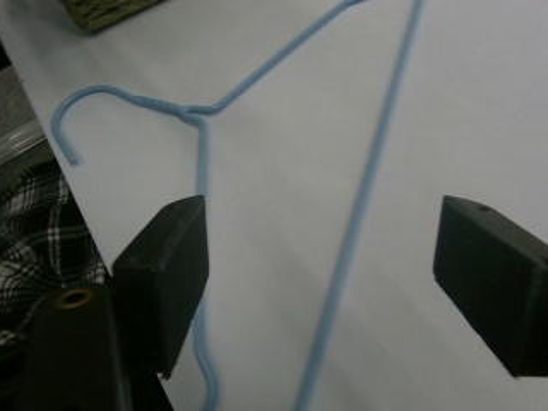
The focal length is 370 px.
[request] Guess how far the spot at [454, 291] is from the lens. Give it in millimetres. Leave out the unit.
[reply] 91
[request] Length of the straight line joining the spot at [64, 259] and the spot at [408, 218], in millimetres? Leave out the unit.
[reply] 228
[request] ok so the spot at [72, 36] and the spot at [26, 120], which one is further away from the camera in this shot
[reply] spot at [26, 120]
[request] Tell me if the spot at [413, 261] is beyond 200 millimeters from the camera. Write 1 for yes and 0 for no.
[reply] 0
